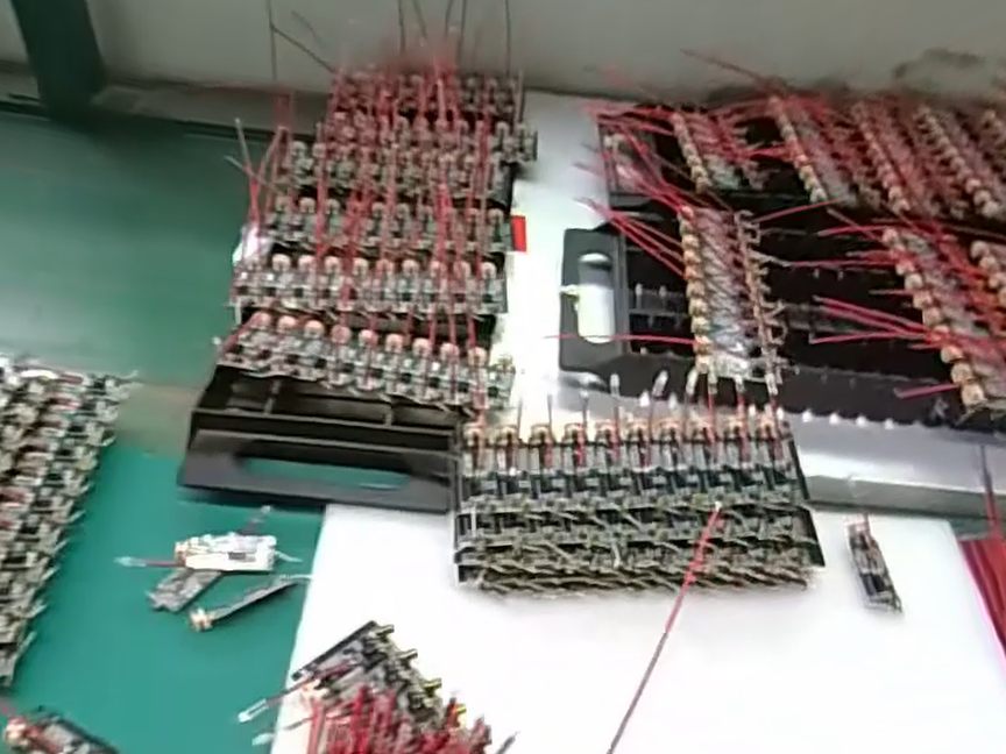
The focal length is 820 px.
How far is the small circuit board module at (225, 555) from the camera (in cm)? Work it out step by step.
Edge pixels: (174, 552), (277, 552)
True size: about 4.8 cm
Size in the image = 277 - 174 = 103 px
Depth = focal length * true size / size in the image = 820 * 4.8 / 103 = 38.2 cm
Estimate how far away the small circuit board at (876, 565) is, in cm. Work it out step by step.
Edge pixels: (853, 521), (888, 610)
True size: about 4.6 cm
Size in the image = sqrt((888 - 853)^2 + (610 - 521)^2) = 96 px
Depth = focal length * true size / size in the image = 820 * 4.6 / 96 = 39.3 cm
